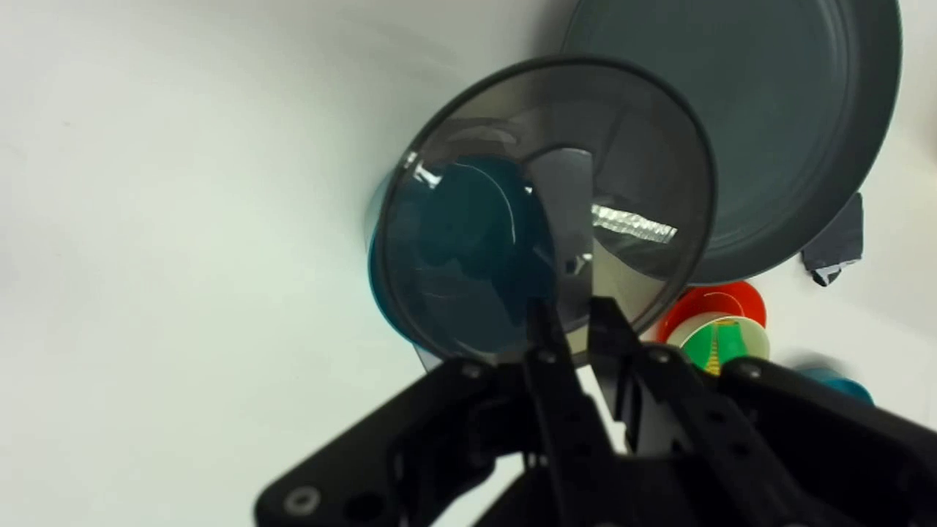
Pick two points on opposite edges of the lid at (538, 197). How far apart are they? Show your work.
True size ~ 8.5 cm
Edges: (512, 67), (565, 329)
Apparent size = sqrt((565 - 512)**2 + (329 - 67)**2) = 267 px
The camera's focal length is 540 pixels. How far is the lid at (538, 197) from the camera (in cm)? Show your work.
Depth = focal length * true size / apparent size = 540 * 8.5 / 267 = 17.2 cm
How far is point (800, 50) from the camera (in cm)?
37.7
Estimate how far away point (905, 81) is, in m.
0.409
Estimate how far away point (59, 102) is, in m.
0.291
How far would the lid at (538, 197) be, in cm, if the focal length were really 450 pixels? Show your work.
Depth = focal length * true size / apparent size = 450 * 8.5 / 267 = 14.3 cm
